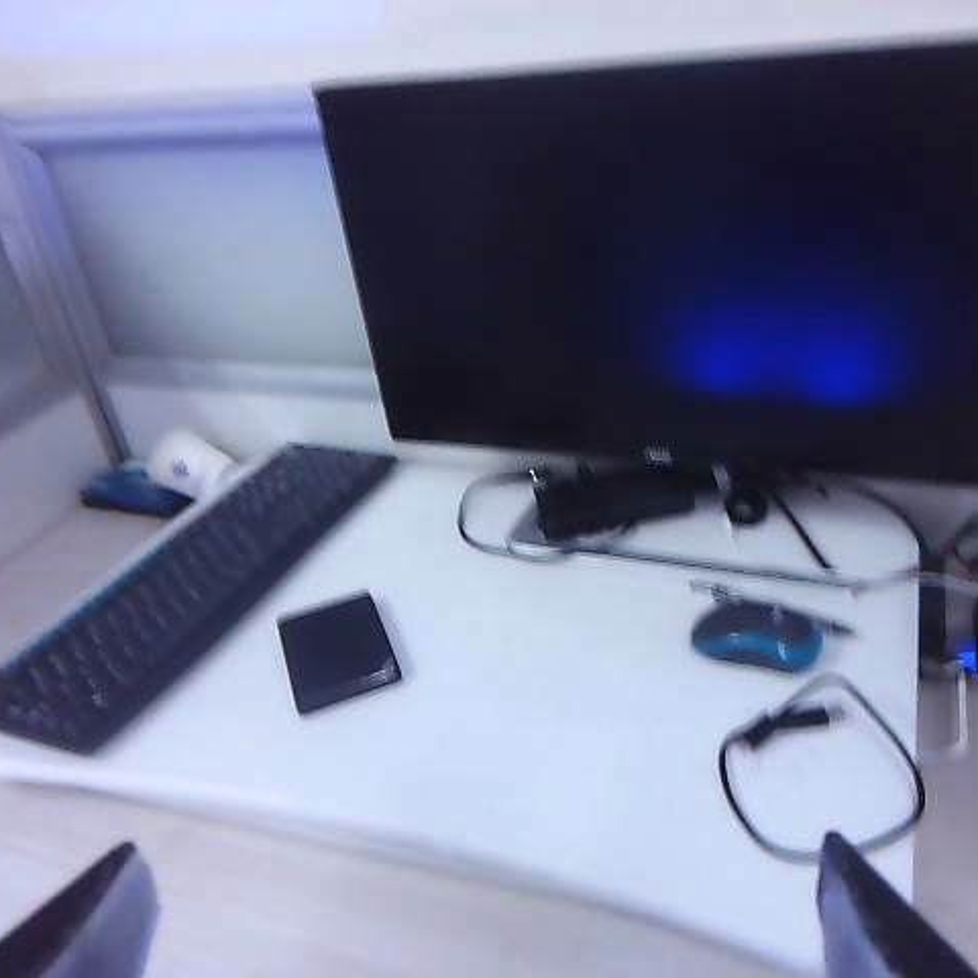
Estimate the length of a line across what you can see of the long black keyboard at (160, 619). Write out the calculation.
Real span: about 43.1 cm
Edge pixels: (17, 735), (370, 452)
Span in pixels = sqrt((370 - 17)^2 + (735 - 452)^2) = 452 px
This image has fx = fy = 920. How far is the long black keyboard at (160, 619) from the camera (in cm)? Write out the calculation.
Depth = focal length * real span / span in pixels = 920 * 43.1 / 452 = 87.7 cm
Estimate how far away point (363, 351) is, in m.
0.990
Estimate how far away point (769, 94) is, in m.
0.625
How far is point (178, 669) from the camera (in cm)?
74.5
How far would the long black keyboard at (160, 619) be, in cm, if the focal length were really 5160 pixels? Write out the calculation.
Depth = focal length * real span / span in pixels = 5160 * 43.1 / 452 = 492.0 cm
